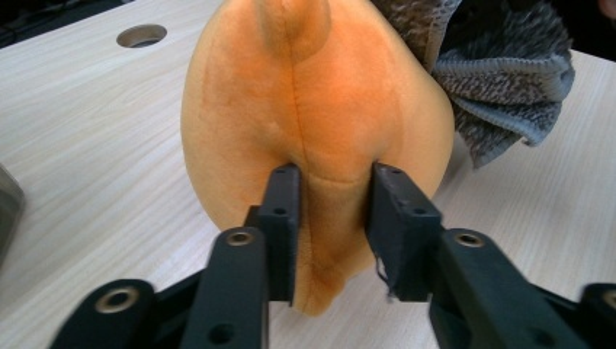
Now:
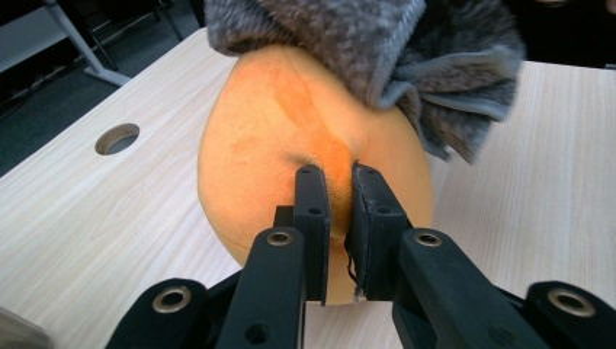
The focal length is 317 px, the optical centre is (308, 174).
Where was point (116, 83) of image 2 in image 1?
hidden
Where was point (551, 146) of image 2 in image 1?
[606, 139]
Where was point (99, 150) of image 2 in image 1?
[120, 42]
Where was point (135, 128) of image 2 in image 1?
[163, 32]
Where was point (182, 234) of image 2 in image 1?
hidden
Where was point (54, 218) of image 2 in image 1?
[58, 91]
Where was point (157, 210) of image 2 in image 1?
[167, 106]
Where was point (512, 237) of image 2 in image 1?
[544, 214]
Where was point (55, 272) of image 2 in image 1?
[46, 139]
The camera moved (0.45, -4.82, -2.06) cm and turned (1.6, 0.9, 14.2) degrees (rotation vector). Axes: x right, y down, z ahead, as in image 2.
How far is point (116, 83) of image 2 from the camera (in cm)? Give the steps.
Match in image 1: hidden, so can't triangulate
Depth ≈ 168.3 cm
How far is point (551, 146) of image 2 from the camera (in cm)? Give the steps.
Match in image 1: (606, 139)
Lens distortion: small
Corrected for the turn = (606, 139) rotated by (-1.6, -0.9, -14.2) degrees = (579, 78)
Disparity in y = 78 − 146 = -68 px
Pixels from centre = 78 − 174 = -96 px
Depth = (focal length × move down − pixels from centre × move ahead) ÷ disparity = (317 × (-4.82) − (-96) × (-2.06)) ÷ (-68) = (-1527.94 − 197.76) ÷ (-68) = -1725.7 ÷ (-68) = 25.4 cm
